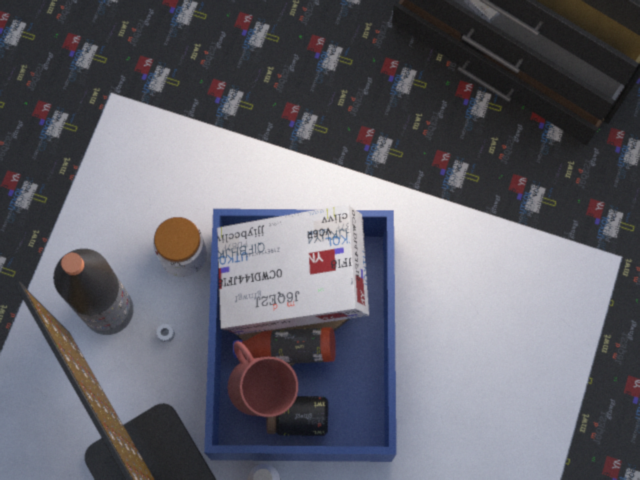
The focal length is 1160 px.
(1) Depth to the mug at (261, 384), please. Write numbers in words.
Solution: one hundred eighty-eight centimetres
(2) What distance is the jar at (302, 418) from the camera at? Write numbers in words.
Solution: one hundred eighty-eight centimetres
(3) What is the distance between the camera and the point at (368, 414)? Write numbers in words.
Solution: one hundred ninety-four centimetres
(4) Give the 3D distance separating the point at (100, 97) and the mug at (261, 384). Write numbers in words.
Solution: one hundred forty-three centimetres
(5) So is the bottle at (293, 345) further from the camera than 80 centimetres, would you say? (Y/N)
Solution: Y
